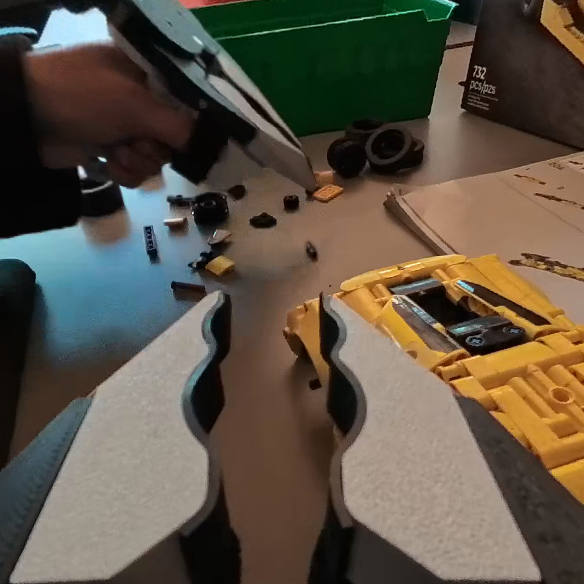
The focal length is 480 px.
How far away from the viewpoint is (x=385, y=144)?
0.470m

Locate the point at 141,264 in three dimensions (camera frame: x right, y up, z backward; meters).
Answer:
(-0.114, 0.018, -0.368)

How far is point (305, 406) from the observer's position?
0.243 meters

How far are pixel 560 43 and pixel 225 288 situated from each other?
14.52 inches

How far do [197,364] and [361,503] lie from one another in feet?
0.152

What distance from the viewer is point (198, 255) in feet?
1.216

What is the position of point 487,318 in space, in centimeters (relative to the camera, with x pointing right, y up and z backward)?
(7.8, -1.3, -19.6)

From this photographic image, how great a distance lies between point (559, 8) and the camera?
447 mm

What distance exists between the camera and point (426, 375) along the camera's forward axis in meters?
0.099

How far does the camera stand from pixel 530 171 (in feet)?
1.397

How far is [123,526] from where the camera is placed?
2.58 inches

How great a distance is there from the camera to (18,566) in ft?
0.196

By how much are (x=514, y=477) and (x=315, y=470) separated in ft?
0.488

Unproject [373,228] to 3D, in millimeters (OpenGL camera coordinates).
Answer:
(63, 45, -382)

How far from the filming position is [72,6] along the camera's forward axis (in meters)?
0.287
